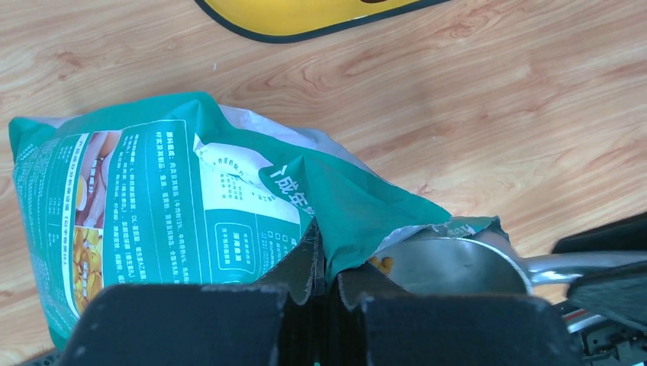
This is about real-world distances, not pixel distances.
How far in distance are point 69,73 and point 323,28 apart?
268 mm

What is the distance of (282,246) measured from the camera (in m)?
0.184

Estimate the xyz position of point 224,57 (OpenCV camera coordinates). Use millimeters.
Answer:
(-111, -136, 348)

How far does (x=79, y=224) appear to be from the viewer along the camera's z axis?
0.699ft

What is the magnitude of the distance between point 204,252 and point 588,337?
1.628 feet

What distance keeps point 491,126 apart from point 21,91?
20.03 inches

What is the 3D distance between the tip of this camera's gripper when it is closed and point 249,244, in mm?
61

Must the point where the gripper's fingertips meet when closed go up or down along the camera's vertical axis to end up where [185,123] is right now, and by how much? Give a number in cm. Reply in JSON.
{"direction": "up", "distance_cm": 5.7}

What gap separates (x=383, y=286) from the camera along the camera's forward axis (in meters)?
0.075

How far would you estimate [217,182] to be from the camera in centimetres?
19.4

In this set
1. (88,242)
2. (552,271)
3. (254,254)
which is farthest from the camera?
(88,242)

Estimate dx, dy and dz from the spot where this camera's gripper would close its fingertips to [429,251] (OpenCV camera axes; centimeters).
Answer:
(5.0, 1.4, 1.0)

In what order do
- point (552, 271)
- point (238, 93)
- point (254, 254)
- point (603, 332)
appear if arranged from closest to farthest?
point (552, 271)
point (254, 254)
point (238, 93)
point (603, 332)

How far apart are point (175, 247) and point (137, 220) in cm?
3.0

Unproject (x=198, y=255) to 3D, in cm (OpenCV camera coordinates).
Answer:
(-7.7, 4.0, 19.3)

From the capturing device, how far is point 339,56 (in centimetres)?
35.6

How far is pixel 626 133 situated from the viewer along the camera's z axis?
0.394 m

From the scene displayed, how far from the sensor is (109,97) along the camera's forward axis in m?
0.345

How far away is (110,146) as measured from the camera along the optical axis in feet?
0.713

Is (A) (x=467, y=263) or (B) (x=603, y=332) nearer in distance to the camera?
(A) (x=467, y=263)

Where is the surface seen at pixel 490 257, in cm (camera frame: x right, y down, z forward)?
(7.8, 3.4, 15.8)

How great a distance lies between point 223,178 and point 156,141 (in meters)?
0.054

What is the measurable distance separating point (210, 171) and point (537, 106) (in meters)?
0.374

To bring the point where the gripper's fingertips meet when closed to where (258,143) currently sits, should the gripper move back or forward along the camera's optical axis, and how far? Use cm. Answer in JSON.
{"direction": "forward", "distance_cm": 4.7}

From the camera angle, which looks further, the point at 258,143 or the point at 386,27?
the point at 386,27

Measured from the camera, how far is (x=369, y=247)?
0.102 meters

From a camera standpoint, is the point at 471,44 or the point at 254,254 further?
the point at 471,44
